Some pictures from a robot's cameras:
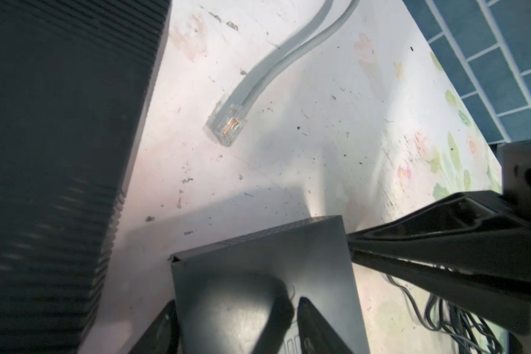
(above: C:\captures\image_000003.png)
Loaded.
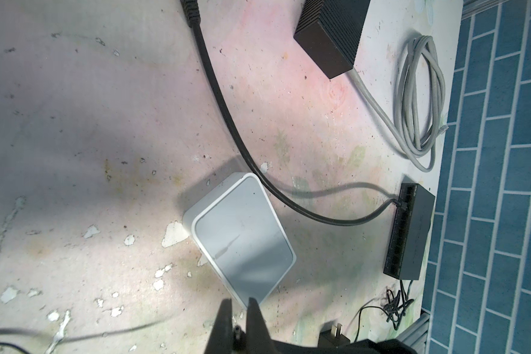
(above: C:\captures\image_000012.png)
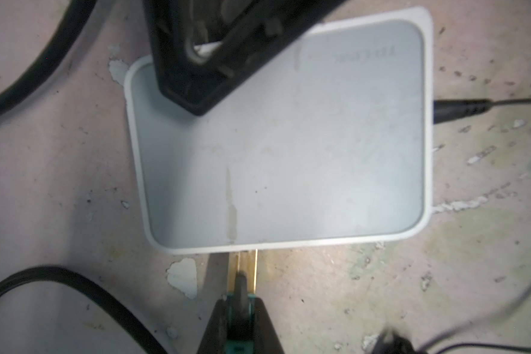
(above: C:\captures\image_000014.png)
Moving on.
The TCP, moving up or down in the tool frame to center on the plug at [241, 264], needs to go 2 cm up.
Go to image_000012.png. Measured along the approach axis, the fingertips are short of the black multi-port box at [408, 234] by 22 cm.
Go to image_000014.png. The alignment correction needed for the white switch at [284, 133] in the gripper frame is 2 cm to the right and 7 cm up.
